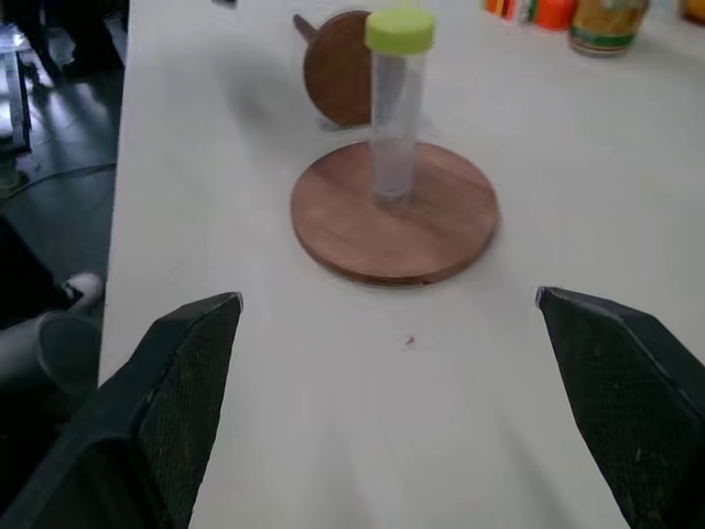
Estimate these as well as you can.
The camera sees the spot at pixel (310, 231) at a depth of 27.8 cm.
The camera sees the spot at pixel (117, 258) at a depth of 28.3 cm.
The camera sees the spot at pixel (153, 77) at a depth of 45.2 cm.
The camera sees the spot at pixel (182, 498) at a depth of 6.8 cm.
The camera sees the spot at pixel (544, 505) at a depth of 17.5 cm.
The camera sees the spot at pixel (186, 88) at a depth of 43.3 cm.
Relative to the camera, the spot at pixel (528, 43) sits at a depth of 48.5 cm.
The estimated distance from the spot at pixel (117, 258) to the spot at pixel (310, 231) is 12.8 cm.
